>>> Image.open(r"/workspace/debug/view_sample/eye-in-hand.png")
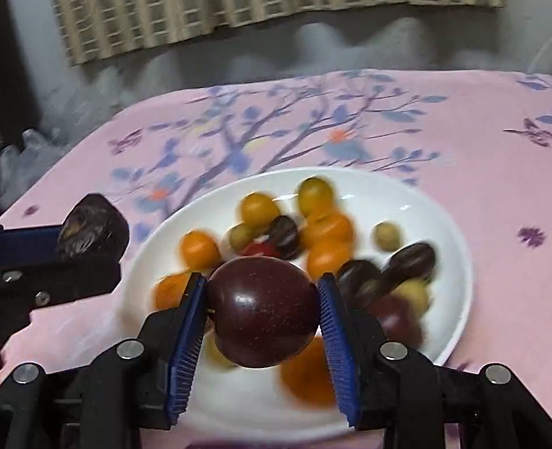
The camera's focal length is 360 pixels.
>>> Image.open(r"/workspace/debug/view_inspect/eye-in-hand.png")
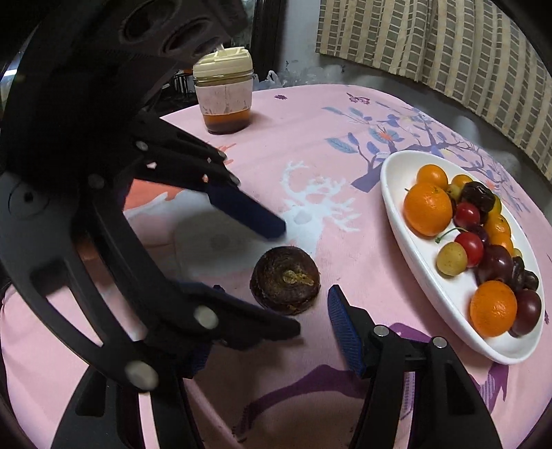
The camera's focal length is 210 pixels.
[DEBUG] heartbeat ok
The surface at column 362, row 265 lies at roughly 14.0 cm from the camera.
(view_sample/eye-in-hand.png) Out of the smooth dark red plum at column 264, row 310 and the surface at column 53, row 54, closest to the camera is the smooth dark red plum at column 264, row 310.
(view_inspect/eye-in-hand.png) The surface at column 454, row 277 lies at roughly 12.6 cm from the camera.
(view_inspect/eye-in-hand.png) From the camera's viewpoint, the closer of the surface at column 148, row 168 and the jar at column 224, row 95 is the surface at column 148, row 168.
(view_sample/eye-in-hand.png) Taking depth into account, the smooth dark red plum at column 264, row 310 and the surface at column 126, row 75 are 130.5 cm apart.
